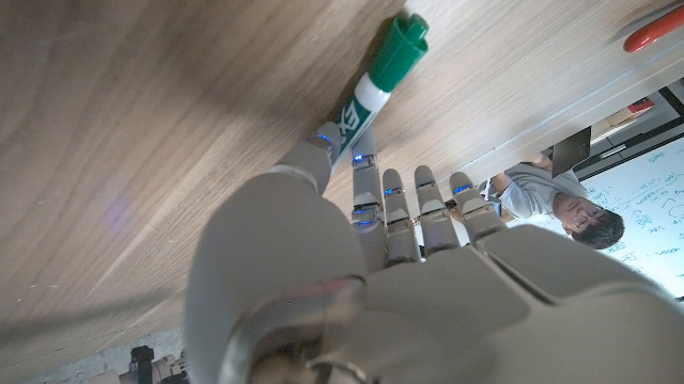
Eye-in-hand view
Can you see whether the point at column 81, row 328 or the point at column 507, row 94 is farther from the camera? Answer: point at column 81, row 328
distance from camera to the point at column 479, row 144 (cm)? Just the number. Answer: 30.6
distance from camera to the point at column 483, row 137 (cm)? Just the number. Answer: 28.9
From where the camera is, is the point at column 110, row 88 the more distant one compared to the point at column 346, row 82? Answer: nope
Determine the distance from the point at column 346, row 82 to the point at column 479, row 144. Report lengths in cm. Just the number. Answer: 25.4
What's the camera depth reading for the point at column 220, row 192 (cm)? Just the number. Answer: 16.7
